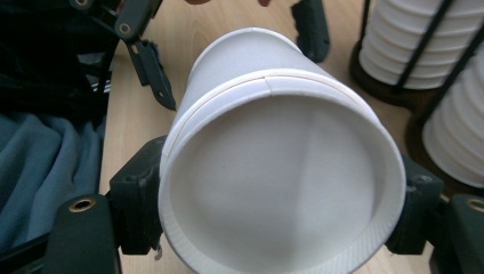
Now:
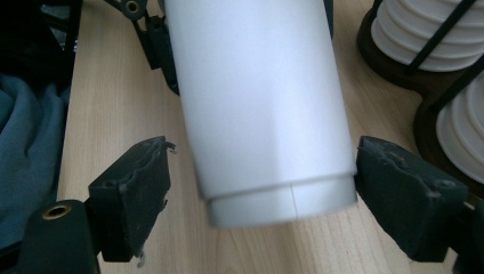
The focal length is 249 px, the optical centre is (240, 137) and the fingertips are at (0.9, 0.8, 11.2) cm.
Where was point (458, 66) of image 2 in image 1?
[436, 84]
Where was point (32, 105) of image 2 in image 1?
[75, 140]
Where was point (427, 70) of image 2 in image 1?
[411, 88]
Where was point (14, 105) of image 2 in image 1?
[62, 141]
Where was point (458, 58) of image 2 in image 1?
[436, 76]
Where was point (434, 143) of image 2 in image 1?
[422, 151]
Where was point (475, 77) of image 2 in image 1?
[446, 91]
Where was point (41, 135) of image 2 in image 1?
[83, 164]
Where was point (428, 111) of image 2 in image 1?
[416, 123]
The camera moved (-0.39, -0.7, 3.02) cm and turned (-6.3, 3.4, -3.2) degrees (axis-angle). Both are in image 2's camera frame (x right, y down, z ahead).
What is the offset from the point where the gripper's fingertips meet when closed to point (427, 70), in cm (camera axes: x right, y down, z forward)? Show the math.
In image 1: (411, 88)
Lens distortion: small
Without the rotation = (411, 88) rotated by (6.3, -3.4, 3.2) degrees = (397, 71)
Disparity in x = 397 - 427 = -30 px
Pixels from centre = 397 - 240 = 157 px
Depth = (focal length * move right - pixels from centre * move ahead) / disparity = (249 * (-0.39) - 157 * 3.02) / (-30) = (-97.11 - 474.14) / (-30) = -571.25 / (-30) = 19.0 cm
Right of the camera: about 14.4 cm
Down from the camera: about -5.2 cm
From the fingertips = (right, down, depth) - fingertips = (14.4, -5.2, 19.0) - (0.9, 0.8, 11.2) = (13.5, -6.0, 7.8) cm
Would the fingertips close on that exact spot? no
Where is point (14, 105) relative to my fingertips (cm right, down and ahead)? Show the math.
In image 1: (62, 141)
Lens distortion: small
Without the rotation = (62, 141) rotated by (6.3, -3.4, 3.2) degrees = (38, 102)
Disparity in x = 38 - 14 = 24 px
Pixels from centre = 38 - 240 = -202 px
Depth = (focal length * move right - pixels from centre * move ahead) / disparity = (249 * (-0.39) - (-202) * 3.02) / 24 = (-97.11 - (-610.04)) / 24 = 512.93 / 24 = 21.4 cm
Right of the camera: about -19.7 cm
Down from the camera: about -2.8 cm
From the fingertips = (right, down, depth) - fingertips = (-19.7, -2.8, 21.4) - (0.9, 0.8, 11.2) = (-20.6, -3.6, 10.2) cm
Would the fingertips close on that exact spot? no
